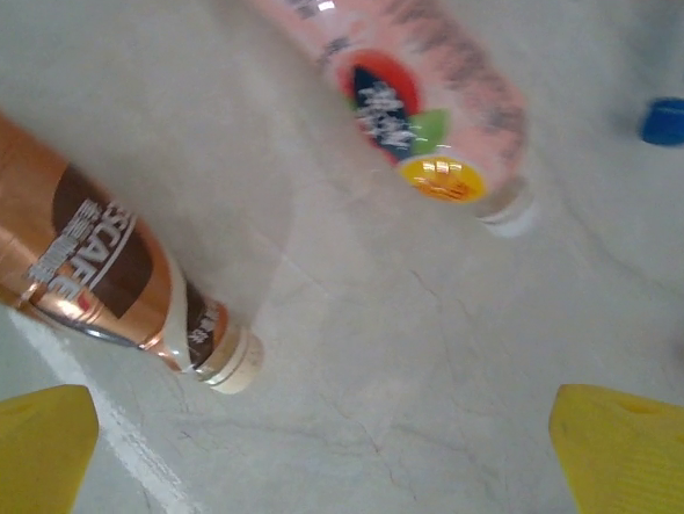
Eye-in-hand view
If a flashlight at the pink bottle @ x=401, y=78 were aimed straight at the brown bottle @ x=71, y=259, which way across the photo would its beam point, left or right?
left

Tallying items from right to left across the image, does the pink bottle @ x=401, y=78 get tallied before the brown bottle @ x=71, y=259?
yes

